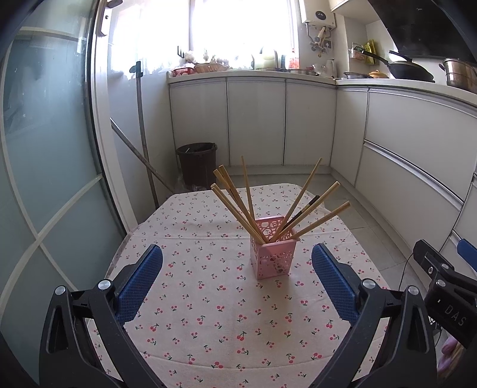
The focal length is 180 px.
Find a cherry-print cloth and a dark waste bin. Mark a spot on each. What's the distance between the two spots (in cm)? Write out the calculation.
Cherry-print cloth: pixel (207, 325), depth: about 25.1 cm
Dark waste bin: pixel (197, 156), depth: about 102.5 cm
Difference in the image plane: about 47.5 cm
Depth difference = 102.5 - 25.1 = 77.4 cm
Straight-line distance = sqrt(difference in the image plane^2 + depth difference^2) = sqrt(47.5^2 + 77.4^2) = 90.8 cm
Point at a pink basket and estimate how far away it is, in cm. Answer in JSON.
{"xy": [272, 259], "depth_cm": 31.1}
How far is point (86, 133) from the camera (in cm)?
31.2
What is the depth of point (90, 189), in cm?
33.9
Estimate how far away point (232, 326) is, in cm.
25.2
